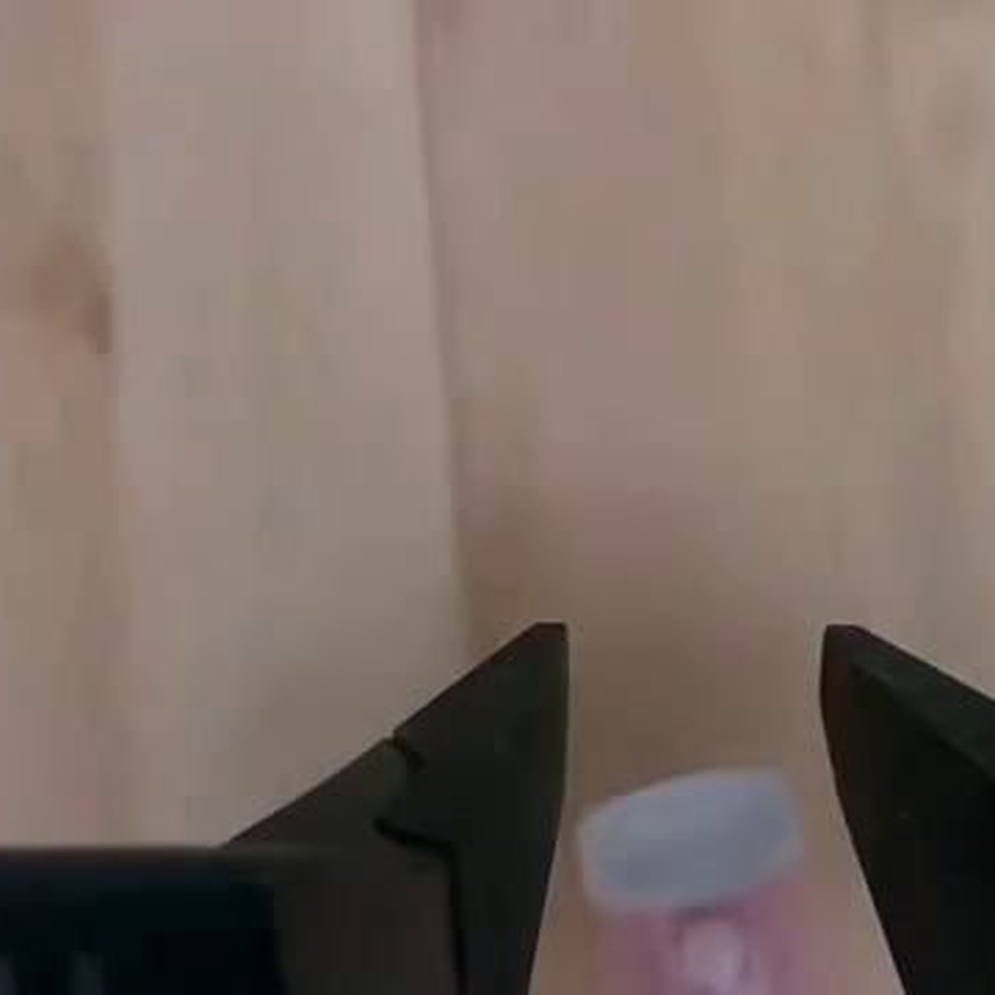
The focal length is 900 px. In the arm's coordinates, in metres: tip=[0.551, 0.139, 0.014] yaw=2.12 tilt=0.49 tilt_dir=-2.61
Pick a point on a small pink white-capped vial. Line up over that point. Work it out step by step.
Small pink white-capped vial: pixel (692, 841)
Going straight down, the gripper lands at: (702, 651)
Gap right in the image ≈ -0.002 m
Gap up in the image ≈ -0.025 m
Image right, in the arm's axes = (cos(yaw), sin(yaw)) = (cos(2.12), sin(2.12)) = (-0.522, 0.853)
Image up, in the arm's axes = (-sin(yaw), cos(yaw)) = (-0.853, -0.522)
Move = gap right · image right + gap up · image up = -0.002 · (-0.522, 0.853) + (-0.025) · (-0.853, -0.522) = (0.022, 0.011) m
Goal = tip + move = (0.551, 0.139) + (0.022, 0.011) = (0.573, 0.150) m
Length of the move = √(0.022² + 0.011²) = 0.025 m
Lined up before moving (within 0.02 m)? 0.025 ≥ 0.02, so no
